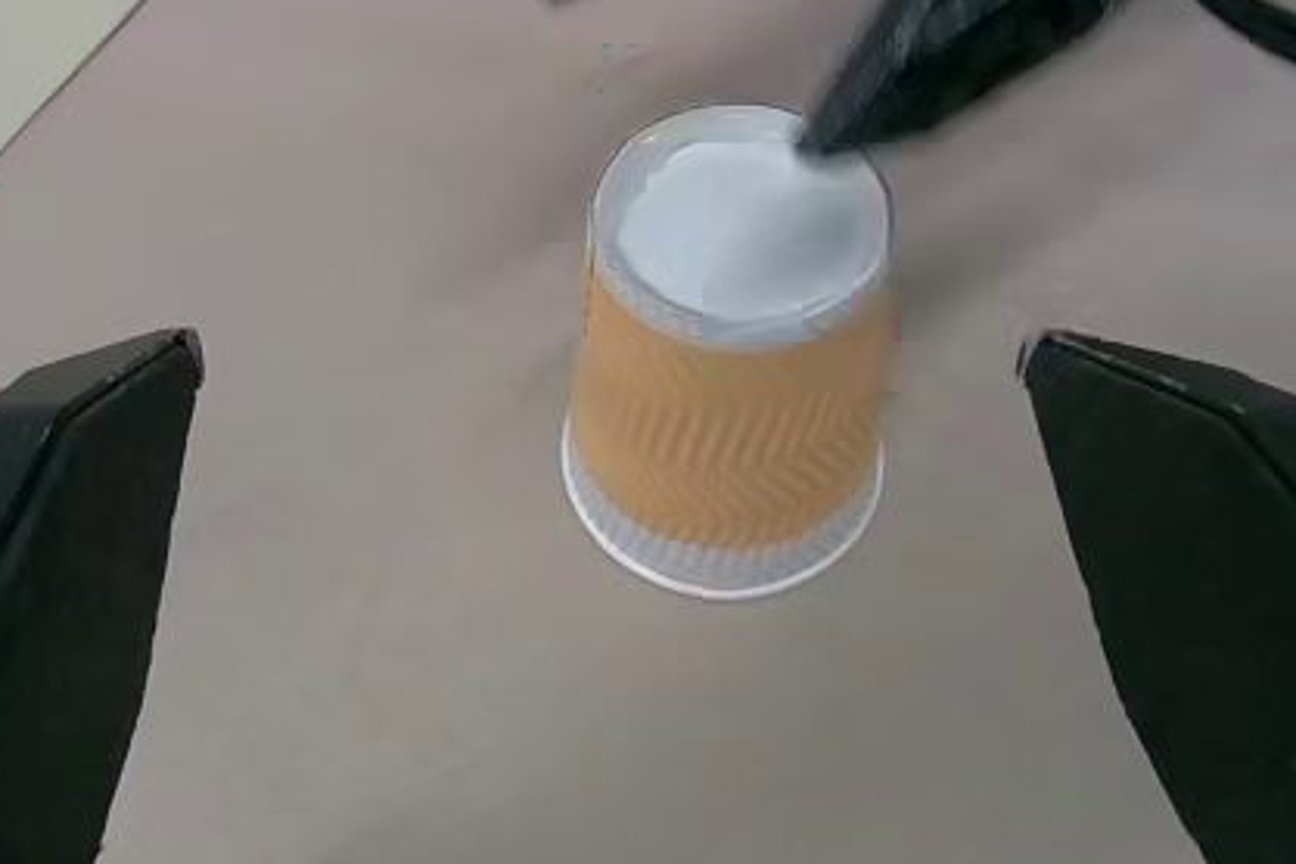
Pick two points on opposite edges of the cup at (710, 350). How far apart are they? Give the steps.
True size ≈ 5.4 cm
Edges: (583, 338), (889, 368)
Size in the image = √((889 − 583)² + (368 − 338)²) = 307 px
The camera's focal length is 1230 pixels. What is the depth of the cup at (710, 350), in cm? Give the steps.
Distance from the camera = focal length × true size ÷ size in the image = 1230 × 5.4 ÷ 307 = 21.6 cm
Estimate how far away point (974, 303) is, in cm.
28.3
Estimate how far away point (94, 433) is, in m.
0.08
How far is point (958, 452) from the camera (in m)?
0.26
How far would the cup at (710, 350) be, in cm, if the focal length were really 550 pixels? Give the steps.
Distance from the camera = focal length × true size ÷ size in the image = 550 × 5.4 ÷ 307 = 9.7 cm
